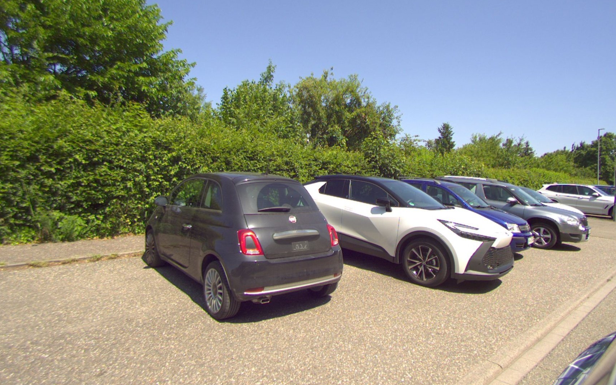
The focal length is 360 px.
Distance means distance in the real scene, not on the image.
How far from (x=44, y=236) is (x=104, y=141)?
6.66ft

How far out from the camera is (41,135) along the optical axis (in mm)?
6380

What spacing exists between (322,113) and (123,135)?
35.7 feet

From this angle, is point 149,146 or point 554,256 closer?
point 149,146

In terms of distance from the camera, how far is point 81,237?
6.75 metres

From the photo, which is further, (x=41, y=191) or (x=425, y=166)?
(x=425, y=166)

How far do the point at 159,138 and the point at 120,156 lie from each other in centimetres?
94

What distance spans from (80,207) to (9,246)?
6.33ft

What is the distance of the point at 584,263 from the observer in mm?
7622

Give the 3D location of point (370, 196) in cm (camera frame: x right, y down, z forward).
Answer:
(123, 8, 712)

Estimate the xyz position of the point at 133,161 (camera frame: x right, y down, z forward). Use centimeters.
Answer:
(-367, -64, 737)

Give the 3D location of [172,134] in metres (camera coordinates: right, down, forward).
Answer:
(-3.15, -1.31, 8.19)

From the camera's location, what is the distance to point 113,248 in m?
6.05

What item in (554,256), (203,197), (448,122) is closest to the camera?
(203,197)

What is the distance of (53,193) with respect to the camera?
6.52m

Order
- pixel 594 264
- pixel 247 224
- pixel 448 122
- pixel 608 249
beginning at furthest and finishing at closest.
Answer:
pixel 448 122 → pixel 608 249 → pixel 594 264 → pixel 247 224

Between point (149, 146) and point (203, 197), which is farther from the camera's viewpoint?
point (149, 146)

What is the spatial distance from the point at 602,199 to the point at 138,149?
71.6ft

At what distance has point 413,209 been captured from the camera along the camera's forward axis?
562 centimetres

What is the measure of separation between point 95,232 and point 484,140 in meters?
30.2

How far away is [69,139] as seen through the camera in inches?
264

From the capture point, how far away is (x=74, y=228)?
654cm

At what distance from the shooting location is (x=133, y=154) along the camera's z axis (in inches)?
286
